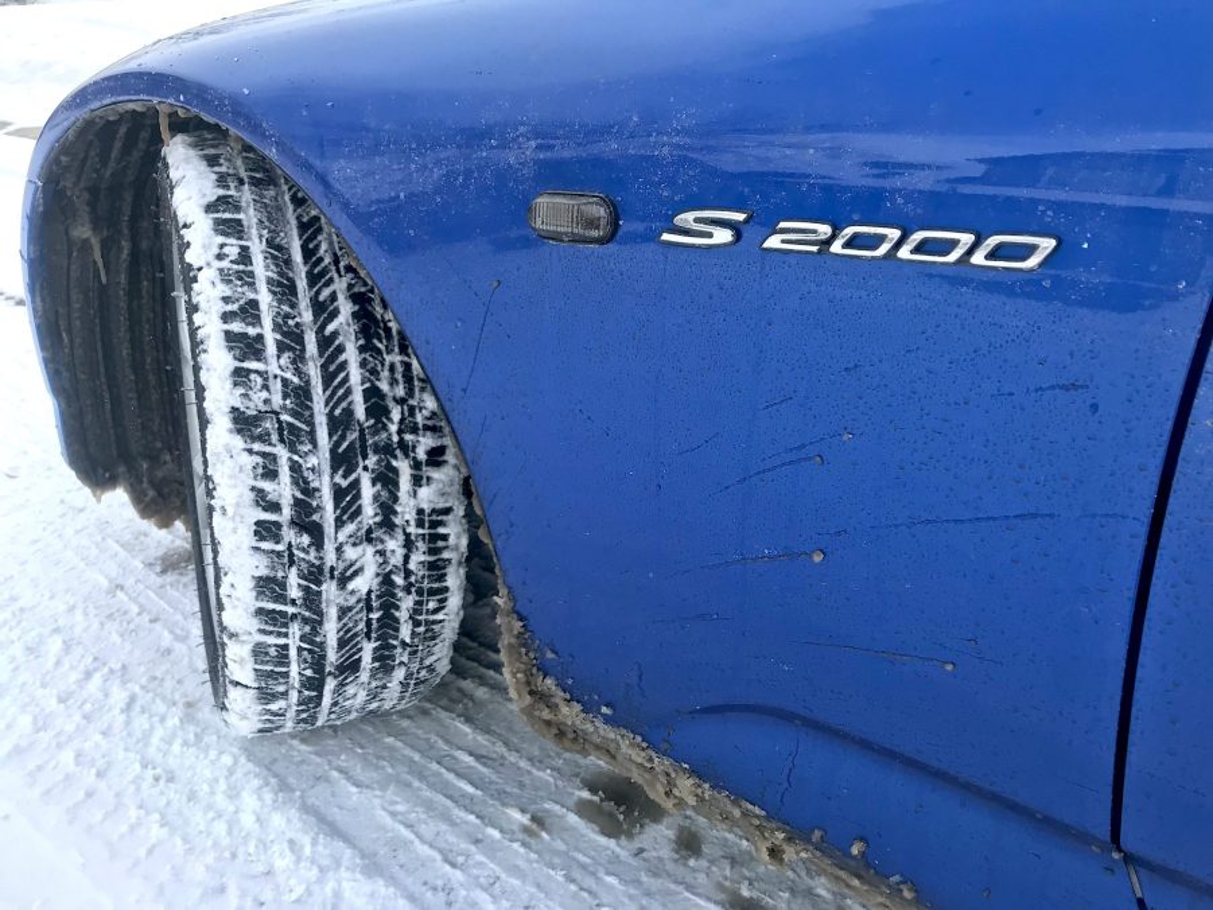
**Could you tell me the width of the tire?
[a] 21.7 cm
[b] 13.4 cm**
[a] 21.7 cm

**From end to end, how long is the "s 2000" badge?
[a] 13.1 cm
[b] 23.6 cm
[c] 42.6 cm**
[b] 23.6 cm

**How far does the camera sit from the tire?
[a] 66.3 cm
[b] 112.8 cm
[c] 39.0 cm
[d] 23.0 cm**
[b] 112.8 cm

